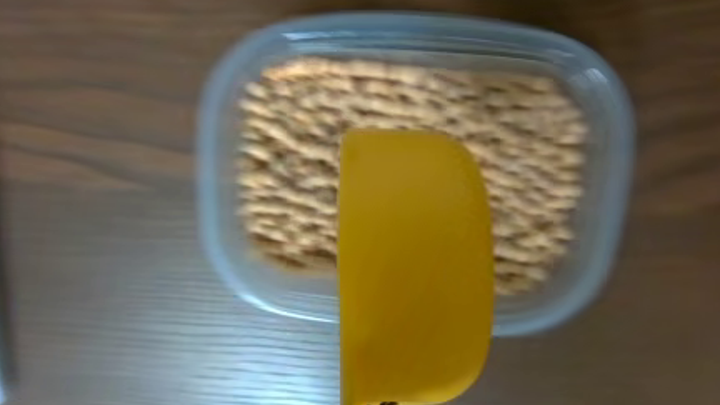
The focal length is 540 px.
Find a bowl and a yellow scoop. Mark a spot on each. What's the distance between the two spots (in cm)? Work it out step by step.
Bowl: at (430, 40), depth ≈ 19.9 cm
Yellow scoop: at (415, 219), depth ≈ 10.2 cm
Difference across the image ≈ 7.8 cm
Depth difference = 19.9 − 10.2 = 9.7 cm
Distance = √(difference across the image² + depth difference²) = √(7.8² + 9.7²) = 12.4 cm
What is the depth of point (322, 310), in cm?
22.5
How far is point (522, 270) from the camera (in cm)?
22.9
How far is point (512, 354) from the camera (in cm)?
29.7
